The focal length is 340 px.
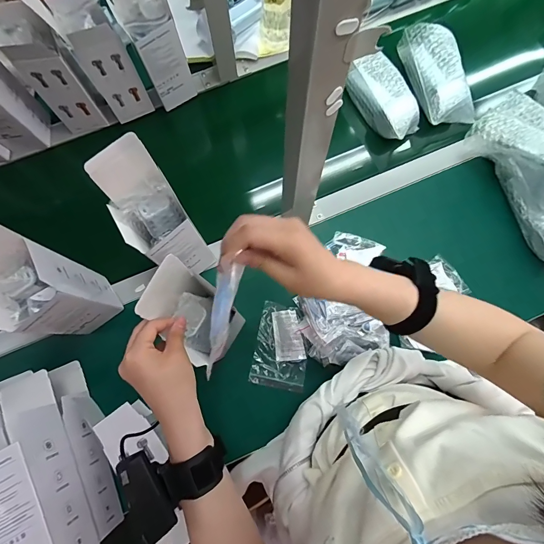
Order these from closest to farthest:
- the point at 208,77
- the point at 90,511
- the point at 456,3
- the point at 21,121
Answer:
the point at 90,511
the point at 21,121
the point at 208,77
the point at 456,3

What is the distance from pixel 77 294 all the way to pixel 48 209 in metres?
0.455

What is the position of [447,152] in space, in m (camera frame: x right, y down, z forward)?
(0.330, -0.225, 0.631)

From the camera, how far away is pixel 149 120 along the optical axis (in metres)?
0.683

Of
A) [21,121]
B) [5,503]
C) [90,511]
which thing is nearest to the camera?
[5,503]

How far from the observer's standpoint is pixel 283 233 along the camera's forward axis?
268 mm

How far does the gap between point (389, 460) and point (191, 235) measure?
0.364m

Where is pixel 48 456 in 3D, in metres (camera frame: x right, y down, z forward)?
(-0.277, 0.229, 0.417)

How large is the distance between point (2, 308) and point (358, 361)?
17.57 inches

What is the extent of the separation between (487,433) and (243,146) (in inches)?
33.53

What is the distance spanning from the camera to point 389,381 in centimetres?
44.9

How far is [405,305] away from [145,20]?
0.551 metres

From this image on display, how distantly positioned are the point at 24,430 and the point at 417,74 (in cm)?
83.8

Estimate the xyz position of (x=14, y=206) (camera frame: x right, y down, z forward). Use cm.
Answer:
(-58.2, -14.7, 75.9)

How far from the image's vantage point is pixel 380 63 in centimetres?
60.4

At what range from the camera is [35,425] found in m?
0.419

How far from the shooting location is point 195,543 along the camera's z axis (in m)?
0.312

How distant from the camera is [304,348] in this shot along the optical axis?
0.536 m

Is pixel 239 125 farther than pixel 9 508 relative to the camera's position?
Yes

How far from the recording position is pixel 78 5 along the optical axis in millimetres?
484

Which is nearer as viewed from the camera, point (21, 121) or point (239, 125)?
point (21, 121)

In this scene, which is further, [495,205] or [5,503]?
[495,205]

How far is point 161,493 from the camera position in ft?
0.989
